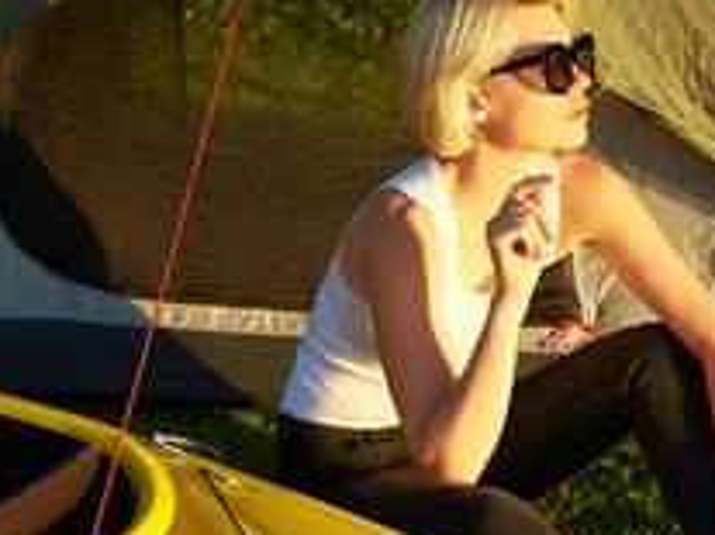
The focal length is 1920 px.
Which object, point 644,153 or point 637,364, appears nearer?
point 637,364

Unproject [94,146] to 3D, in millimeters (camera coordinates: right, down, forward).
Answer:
(-778, -357, 5684)

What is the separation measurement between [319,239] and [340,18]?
1107 millimetres

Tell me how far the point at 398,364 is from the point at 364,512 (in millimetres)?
354

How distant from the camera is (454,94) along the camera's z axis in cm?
365

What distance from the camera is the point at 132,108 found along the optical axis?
232 inches

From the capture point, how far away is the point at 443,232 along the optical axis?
3675mm

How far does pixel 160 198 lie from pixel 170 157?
199mm

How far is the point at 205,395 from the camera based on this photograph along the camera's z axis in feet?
17.5

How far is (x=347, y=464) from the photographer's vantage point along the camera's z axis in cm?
386

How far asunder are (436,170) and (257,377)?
5.92 feet

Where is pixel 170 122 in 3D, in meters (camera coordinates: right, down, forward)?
(-0.58, -0.45, 5.94)

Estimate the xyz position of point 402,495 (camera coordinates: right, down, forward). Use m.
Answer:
(0.09, 0.44, 3.71)

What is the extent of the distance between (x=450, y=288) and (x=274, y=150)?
7.39 ft

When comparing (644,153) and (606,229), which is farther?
(644,153)

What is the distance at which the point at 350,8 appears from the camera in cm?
649

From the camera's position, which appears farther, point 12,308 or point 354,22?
point 354,22

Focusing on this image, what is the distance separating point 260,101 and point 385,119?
1.33 feet

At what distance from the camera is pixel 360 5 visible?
650cm

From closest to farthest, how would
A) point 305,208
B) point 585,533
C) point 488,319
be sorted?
point 488,319 < point 585,533 < point 305,208

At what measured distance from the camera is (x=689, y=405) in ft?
12.5

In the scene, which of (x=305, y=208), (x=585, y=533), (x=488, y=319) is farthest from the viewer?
(x=305, y=208)

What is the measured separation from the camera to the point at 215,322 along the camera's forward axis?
546 centimetres
